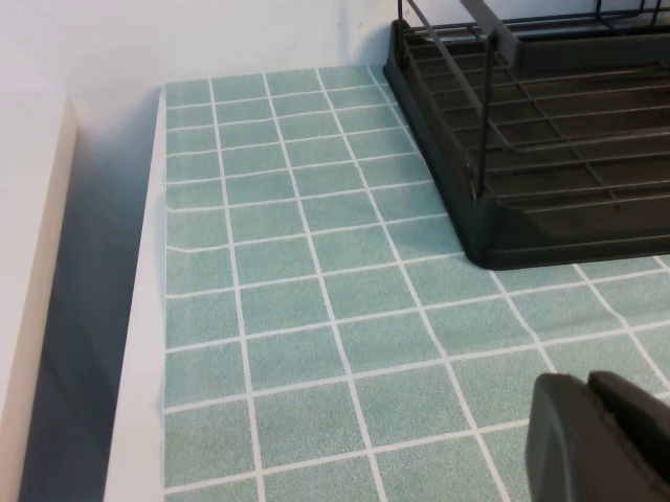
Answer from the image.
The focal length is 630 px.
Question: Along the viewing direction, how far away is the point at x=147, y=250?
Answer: 0.373 metres.

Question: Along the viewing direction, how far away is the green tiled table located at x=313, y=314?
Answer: 0.327 metres.

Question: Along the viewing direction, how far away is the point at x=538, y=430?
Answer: 0.111 metres.

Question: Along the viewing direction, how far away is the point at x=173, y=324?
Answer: 0.324 metres.

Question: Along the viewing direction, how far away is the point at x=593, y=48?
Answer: 0.297 metres.

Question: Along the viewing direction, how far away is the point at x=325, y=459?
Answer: 0.261 metres.

